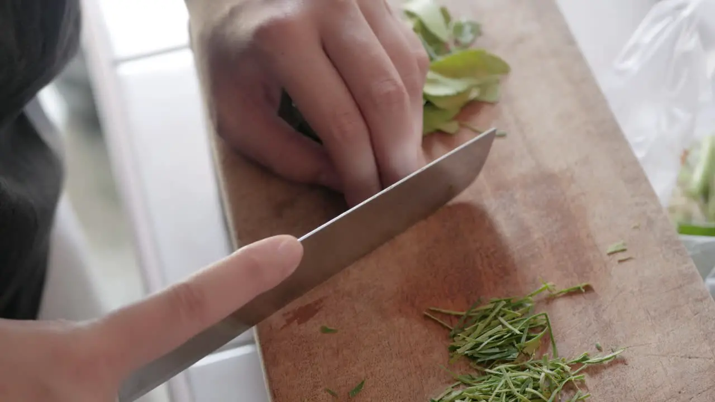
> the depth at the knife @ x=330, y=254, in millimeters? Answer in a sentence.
The distance from the camera to the knife @ x=330, y=254 is 371 millimeters.
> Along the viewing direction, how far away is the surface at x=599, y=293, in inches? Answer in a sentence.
In camera coordinates, the surface at x=599, y=293 has a depth of 14.9 inches.
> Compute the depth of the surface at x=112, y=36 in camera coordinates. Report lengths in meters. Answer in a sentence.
The surface at x=112, y=36 has a depth from the camera of 0.528 meters.
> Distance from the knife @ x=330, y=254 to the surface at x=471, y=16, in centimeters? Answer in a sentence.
The surface at x=471, y=16 and the knife @ x=330, y=254 are 15.0 centimeters apart.
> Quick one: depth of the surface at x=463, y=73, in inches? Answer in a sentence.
The surface at x=463, y=73 appears at a camera distance of 16.8 inches.
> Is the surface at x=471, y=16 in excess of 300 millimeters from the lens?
Yes
